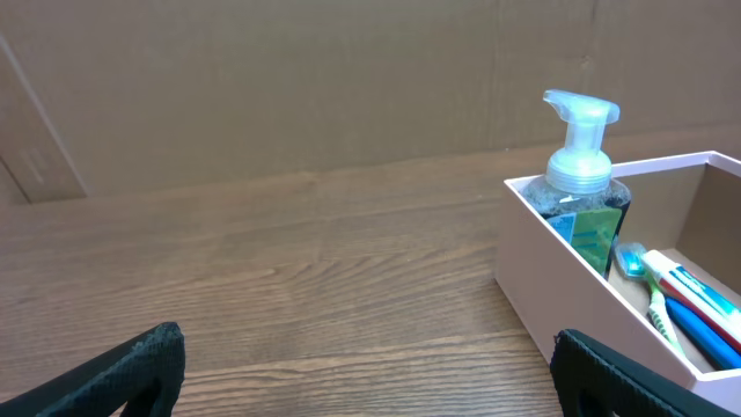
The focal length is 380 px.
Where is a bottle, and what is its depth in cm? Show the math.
Location: (577, 197)
Endpoints: (545, 174), (630, 193)
Size in the image = √((630 - 545)² + (193 - 174)²) = 87 px
Actual size ≈ 6.4 cm
Distance from the camera = focal length · actual size / size in the image = 380 · 6.4 / 87 = 28.0 cm
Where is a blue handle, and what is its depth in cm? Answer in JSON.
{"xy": [711, 343], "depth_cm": 25.7}
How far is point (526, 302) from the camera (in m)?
0.292
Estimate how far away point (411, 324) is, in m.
0.316
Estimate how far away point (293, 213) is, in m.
0.498
